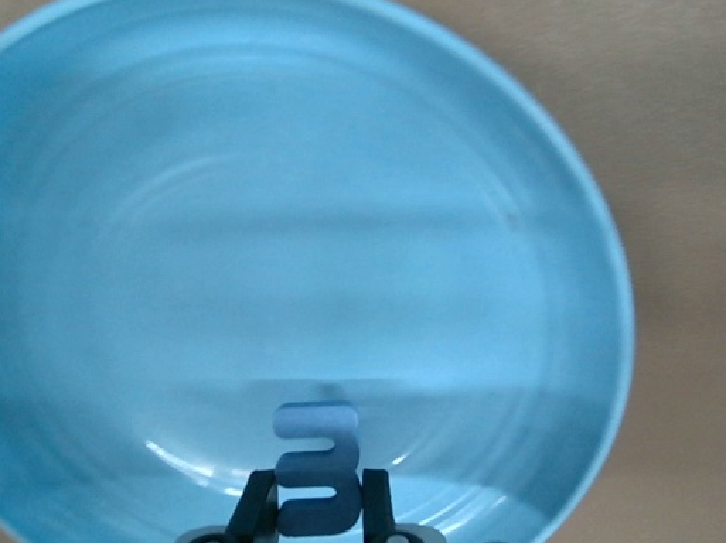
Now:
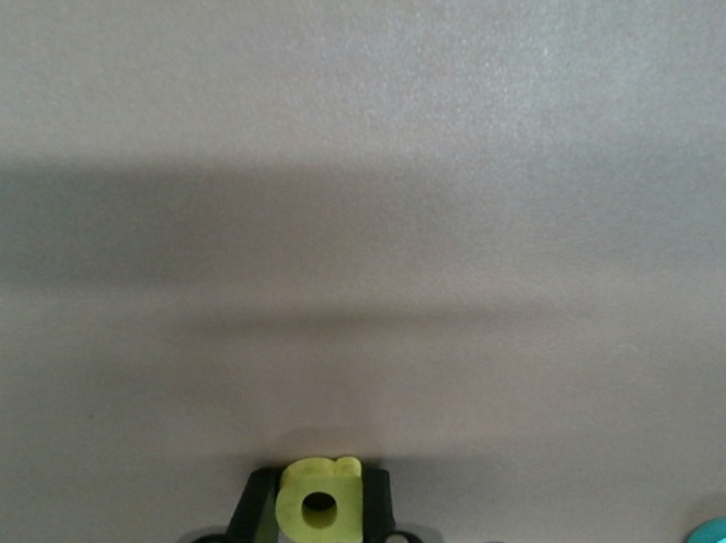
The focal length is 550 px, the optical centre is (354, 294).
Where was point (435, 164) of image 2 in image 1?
out of view
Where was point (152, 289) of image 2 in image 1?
out of view
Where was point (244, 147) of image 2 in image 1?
out of view
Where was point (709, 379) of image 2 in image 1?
out of view
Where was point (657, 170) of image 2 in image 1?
out of view
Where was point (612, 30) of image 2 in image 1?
out of view
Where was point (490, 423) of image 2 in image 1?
out of view
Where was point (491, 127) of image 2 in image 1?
out of view
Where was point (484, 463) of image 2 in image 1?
out of view
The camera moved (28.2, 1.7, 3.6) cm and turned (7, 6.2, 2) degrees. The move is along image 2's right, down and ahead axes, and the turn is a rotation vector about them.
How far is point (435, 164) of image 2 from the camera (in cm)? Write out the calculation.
Match in image 1: out of view, so can't triangulate
Estimated depth ≈ 13.5 cm
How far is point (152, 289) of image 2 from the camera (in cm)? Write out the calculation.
Match in image 1: out of view, so can't triangulate
Estimated depth ≈ 13.9 cm
